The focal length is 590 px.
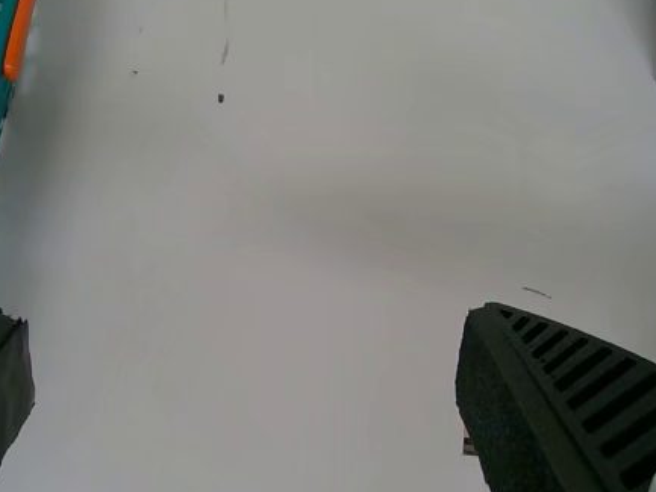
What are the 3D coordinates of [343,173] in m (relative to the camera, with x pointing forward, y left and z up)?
(0.407, -0.010, 0.049)

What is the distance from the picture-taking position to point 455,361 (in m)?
0.394

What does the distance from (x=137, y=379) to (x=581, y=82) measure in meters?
0.404

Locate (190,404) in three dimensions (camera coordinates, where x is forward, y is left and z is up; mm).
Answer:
(338, 81, -93)

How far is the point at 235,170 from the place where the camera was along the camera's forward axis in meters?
0.386

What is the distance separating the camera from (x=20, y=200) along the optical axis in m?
0.343

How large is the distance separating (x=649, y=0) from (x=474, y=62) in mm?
190

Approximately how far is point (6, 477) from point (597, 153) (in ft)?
1.514

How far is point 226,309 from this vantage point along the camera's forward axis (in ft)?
1.179

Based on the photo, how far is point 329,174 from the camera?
40.4cm

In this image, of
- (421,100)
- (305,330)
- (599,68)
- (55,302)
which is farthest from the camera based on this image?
(599,68)

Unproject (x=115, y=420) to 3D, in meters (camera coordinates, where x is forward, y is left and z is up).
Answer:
(0.325, 0.121, -0.099)

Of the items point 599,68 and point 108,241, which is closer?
point 108,241

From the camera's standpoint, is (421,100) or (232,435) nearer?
(232,435)

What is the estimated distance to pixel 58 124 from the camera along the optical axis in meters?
0.362

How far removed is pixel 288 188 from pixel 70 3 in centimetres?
19.1

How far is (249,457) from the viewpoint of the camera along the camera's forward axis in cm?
33.9

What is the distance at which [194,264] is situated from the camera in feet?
1.186

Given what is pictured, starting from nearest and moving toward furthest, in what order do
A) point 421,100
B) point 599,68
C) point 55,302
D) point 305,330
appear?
point 55,302 → point 305,330 → point 421,100 → point 599,68

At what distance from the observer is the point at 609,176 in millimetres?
470

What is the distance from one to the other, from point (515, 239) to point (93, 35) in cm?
32.2

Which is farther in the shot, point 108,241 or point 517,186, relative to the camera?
point 517,186

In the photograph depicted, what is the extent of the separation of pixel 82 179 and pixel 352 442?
0.232 meters
